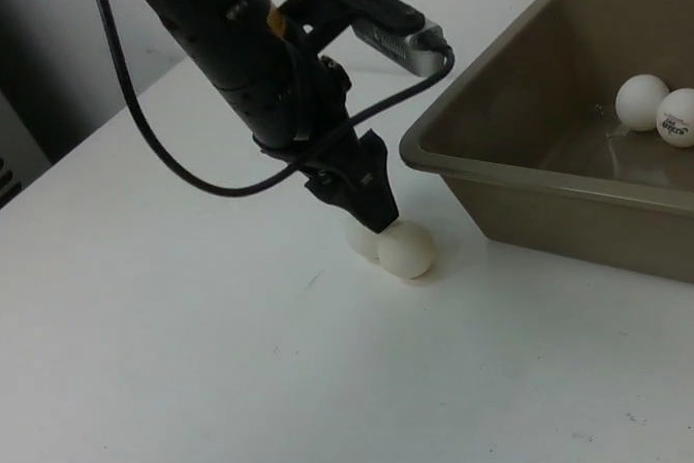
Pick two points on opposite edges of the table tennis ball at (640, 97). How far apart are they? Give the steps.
Real size ~ 4.0 cm
Edges: (628, 127), (651, 75)
Size in the image = sqrt((651 - 628)**2 + (127 - 75)**2) = 57 px
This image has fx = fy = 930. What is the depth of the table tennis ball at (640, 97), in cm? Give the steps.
Distance from the camera = focal length * real size / size in the image = 930 * 4.0 / 57 = 65.3 cm
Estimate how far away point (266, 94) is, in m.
0.53
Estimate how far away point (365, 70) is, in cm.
90.7
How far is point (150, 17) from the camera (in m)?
1.03
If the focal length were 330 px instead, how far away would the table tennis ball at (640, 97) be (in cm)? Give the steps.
Distance from the camera = focal length * real size / size in the image = 330 * 4.0 / 57 = 23.2 cm
